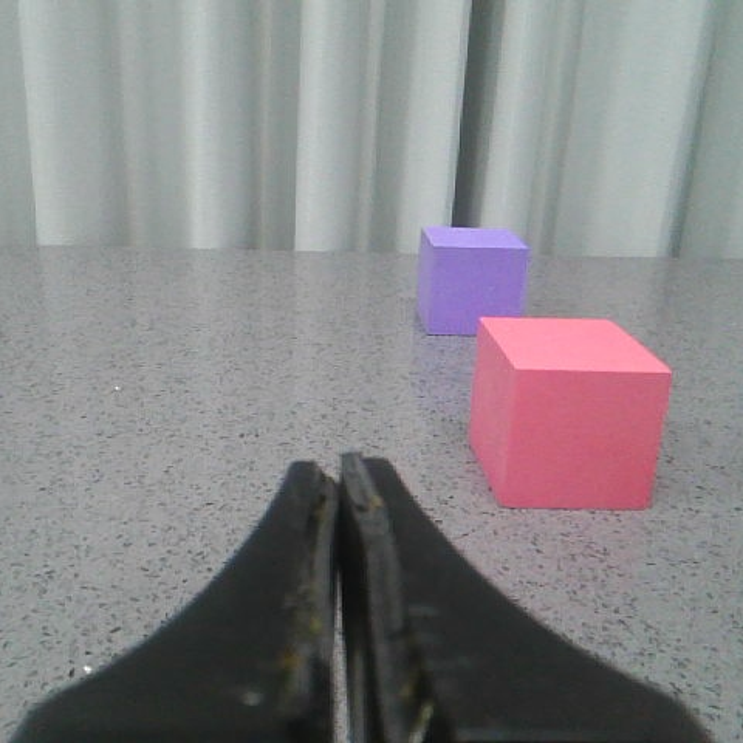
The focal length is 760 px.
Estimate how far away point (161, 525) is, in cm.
28.7
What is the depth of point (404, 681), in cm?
6.8
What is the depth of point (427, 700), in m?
0.061
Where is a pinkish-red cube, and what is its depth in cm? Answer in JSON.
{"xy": [570, 395], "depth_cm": 28.9}
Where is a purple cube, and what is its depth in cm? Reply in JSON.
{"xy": [474, 270], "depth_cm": 48.3}
